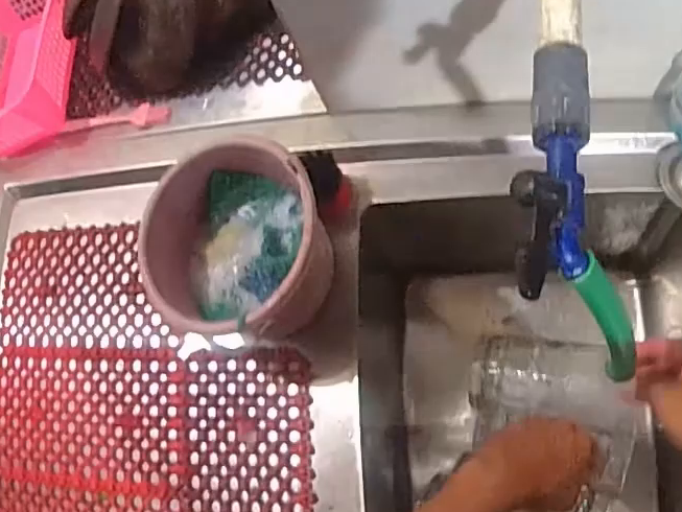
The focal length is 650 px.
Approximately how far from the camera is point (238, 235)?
0.63 metres

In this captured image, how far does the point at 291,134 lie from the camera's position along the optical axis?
0.71 metres

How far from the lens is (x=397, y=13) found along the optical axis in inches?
21.16

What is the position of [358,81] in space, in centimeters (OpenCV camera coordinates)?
(1.1, -17.5, 64.3)

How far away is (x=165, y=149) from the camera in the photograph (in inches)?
29.52

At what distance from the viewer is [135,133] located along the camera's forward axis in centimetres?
77.6

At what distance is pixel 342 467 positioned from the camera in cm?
59.6

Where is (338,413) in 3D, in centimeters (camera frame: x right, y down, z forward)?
(-0.7, 14.9, 61.1)

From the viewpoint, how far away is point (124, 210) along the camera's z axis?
76.0cm

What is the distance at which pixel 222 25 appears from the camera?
736 millimetres

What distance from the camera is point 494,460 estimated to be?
483 millimetres
